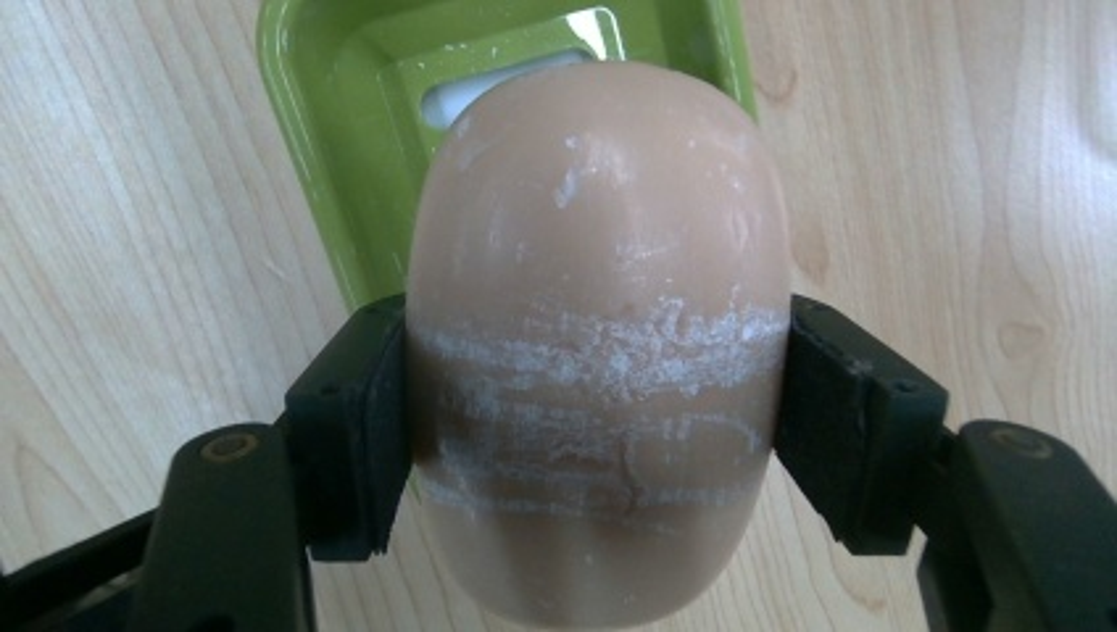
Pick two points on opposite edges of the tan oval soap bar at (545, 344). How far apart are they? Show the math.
Actual size ~ 4.8 cm
Endpoints: (407, 344), (783, 344)
Size in pixels = 783 - 407 = 376 px
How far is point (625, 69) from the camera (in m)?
0.066
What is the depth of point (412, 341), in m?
0.074
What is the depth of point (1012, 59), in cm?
15.1
